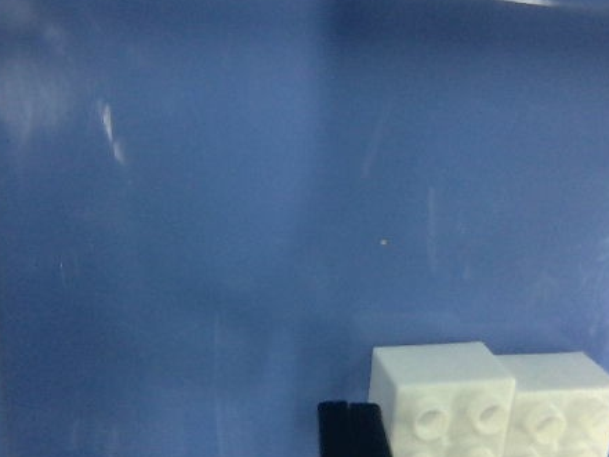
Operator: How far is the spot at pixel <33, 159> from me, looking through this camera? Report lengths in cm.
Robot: I'd say 14.1 cm.
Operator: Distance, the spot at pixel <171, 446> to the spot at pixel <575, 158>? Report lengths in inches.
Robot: Around 5.2 in.
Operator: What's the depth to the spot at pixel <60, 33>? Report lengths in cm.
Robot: About 13.4 cm from the camera.
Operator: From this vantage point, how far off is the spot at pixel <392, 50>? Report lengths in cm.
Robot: Roughly 15.0 cm from the viewpoint.
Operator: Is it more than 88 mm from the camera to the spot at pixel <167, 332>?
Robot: Yes
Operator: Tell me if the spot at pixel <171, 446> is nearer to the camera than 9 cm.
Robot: No
